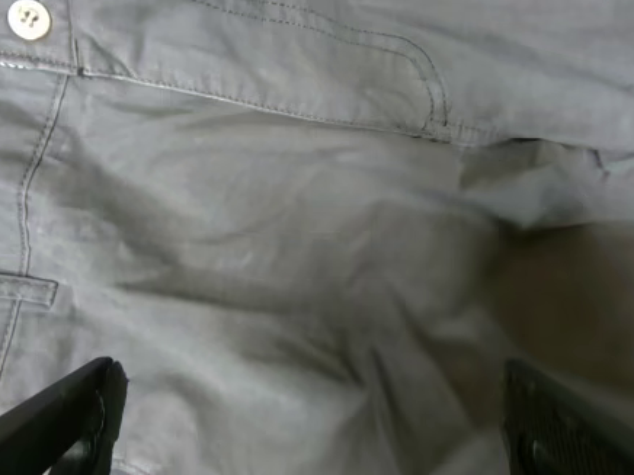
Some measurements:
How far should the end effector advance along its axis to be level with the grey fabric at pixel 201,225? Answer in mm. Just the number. 127
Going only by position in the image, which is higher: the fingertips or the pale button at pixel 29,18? the pale button at pixel 29,18
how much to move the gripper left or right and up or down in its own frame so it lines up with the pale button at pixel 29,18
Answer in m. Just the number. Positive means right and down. (-0.110, -0.061)
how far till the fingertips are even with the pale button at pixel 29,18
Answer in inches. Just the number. 5.0
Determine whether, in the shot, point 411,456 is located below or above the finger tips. below
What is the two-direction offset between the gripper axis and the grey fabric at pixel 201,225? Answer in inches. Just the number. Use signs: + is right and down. (-2.1, 1.2)
